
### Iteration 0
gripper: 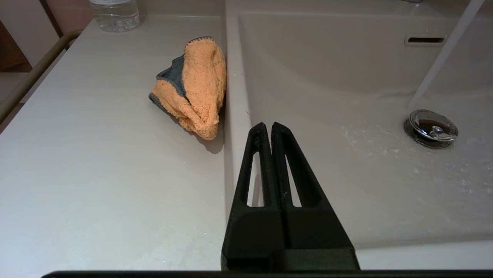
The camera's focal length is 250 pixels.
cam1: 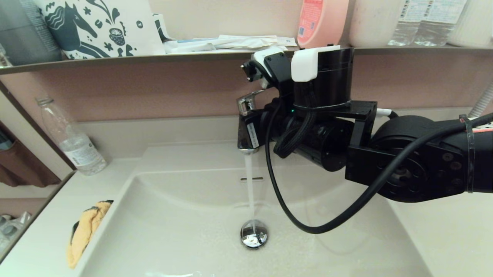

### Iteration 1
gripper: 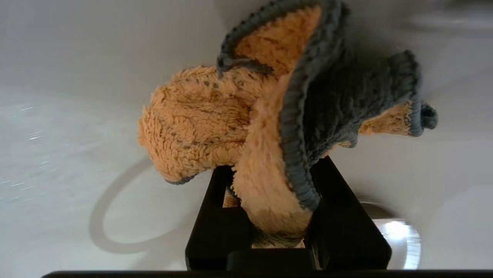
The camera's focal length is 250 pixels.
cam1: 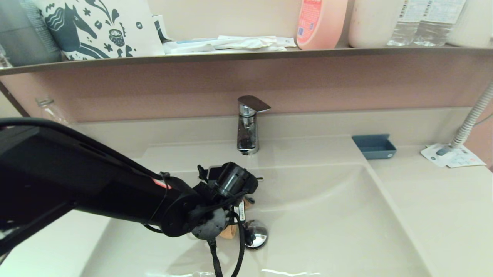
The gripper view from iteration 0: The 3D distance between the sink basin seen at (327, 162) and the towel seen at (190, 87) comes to 17.9 cm.
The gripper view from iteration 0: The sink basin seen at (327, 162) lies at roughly 29.7 cm from the camera.
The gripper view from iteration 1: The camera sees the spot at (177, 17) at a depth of 10.0 cm.
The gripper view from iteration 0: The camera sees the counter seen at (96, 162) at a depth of 23.5 cm.
